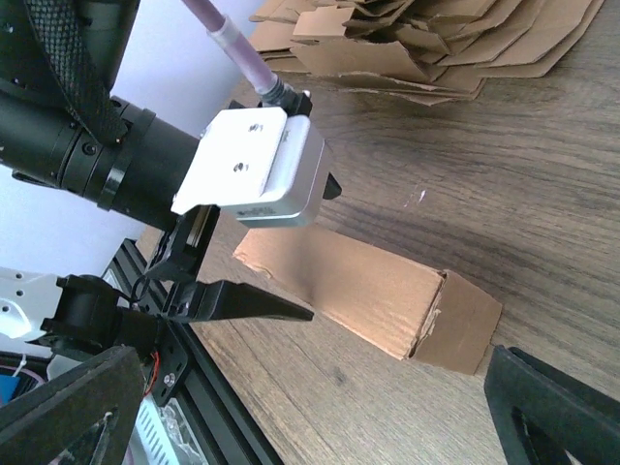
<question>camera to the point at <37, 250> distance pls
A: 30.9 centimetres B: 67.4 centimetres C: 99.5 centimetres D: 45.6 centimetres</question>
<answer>B: 67.4 centimetres</answer>
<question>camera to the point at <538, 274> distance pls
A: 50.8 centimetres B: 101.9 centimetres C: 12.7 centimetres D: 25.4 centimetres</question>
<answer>D: 25.4 centimetres</answer>
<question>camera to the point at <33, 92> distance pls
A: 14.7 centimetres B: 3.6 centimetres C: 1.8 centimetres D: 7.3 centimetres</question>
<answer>A: 14.7 centimetres</answer>
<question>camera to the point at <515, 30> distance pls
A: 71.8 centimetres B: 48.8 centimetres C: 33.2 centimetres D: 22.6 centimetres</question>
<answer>C: 33.2 centimetres</answer>
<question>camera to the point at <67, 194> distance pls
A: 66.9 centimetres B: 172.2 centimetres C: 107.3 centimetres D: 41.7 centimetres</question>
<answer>A: 66.9 centimetres</answer>
